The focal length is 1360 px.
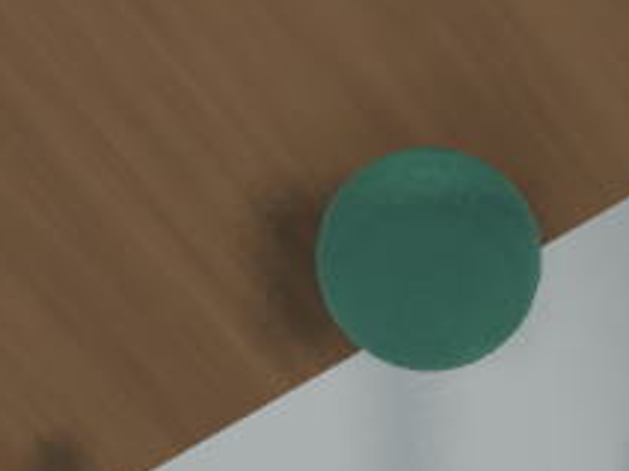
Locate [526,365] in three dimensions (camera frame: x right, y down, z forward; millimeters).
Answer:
(43, 26, 277)

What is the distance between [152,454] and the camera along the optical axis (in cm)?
29.6

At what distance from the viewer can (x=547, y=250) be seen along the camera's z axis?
10.38 inches

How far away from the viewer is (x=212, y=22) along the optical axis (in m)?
0.24

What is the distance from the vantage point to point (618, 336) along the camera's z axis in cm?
27.2

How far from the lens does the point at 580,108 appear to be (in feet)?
0.81

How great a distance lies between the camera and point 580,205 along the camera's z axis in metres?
0.26

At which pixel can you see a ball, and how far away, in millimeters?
(428, 259), 223 millimeters

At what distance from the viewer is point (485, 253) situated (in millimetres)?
224

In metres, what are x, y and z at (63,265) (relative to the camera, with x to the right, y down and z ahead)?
(-0.051, 0.006, 0.274)

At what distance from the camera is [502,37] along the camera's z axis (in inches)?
9.53
